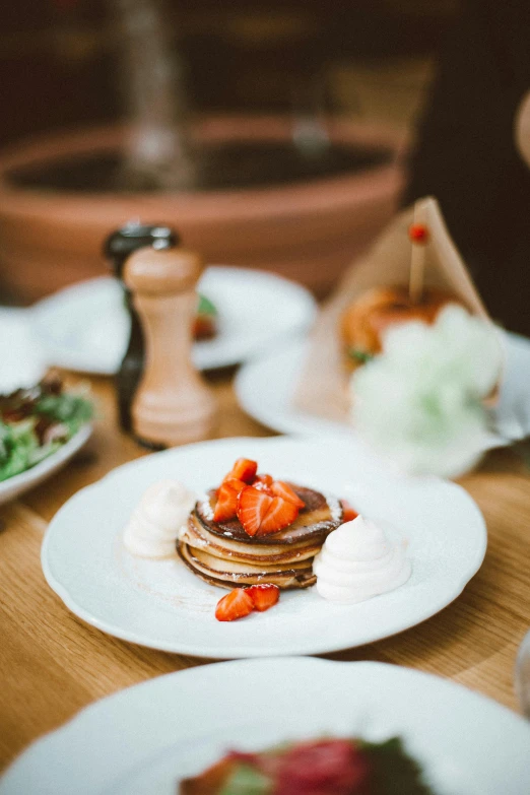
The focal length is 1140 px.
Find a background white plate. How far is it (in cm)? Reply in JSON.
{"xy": [297, 613], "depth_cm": 64.5}
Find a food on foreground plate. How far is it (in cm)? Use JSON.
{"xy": [257, 530], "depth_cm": 66.9}
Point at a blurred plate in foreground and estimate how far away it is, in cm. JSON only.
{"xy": [232, 292], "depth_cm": 119.5}
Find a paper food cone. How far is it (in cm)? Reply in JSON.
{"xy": [375, 274], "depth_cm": 96.9}
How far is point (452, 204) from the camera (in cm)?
131.2
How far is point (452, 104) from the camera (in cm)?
131.8
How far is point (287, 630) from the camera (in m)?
0.629
